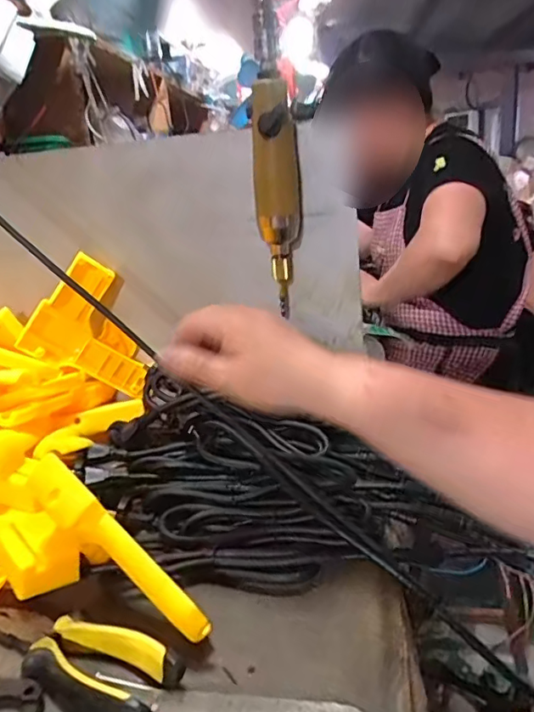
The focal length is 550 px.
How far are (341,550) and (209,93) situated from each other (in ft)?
7.018

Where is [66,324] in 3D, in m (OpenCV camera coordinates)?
(-0.213, -0.034, 0.584)

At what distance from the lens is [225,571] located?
1.331ft

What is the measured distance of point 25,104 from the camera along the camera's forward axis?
112.3 centimetres

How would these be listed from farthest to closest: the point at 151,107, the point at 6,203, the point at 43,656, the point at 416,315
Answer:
the point at 151,107, the point at 416,315, the point at 6,203, the point at 43,656

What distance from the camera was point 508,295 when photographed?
1343 millimetres

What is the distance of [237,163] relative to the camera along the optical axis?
55.0 centimetres

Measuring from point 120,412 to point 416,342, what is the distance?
2.314ft

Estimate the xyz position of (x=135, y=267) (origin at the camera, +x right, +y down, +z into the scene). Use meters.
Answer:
(-0.143, -0.096, 0.596)

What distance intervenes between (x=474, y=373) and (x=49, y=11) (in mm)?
1036

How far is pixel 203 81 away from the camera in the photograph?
2.141 metres

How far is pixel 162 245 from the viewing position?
579 millimetres

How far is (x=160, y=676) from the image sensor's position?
0.322 m

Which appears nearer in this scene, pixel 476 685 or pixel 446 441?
pixel 446 441

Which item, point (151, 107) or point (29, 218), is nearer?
point (29, 218)

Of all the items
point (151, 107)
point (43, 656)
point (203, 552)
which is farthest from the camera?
point (151, 107)

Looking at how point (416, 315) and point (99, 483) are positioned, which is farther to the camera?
point (416, 315)

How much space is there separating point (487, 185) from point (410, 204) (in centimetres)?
14.5

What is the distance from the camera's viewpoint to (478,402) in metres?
0.350

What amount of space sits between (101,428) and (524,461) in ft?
1.374

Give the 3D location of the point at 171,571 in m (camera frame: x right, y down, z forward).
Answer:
(-0.071, 0.160, 0.409)

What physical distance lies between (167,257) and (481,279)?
95.1 cm

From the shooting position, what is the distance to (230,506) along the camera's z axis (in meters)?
0.464
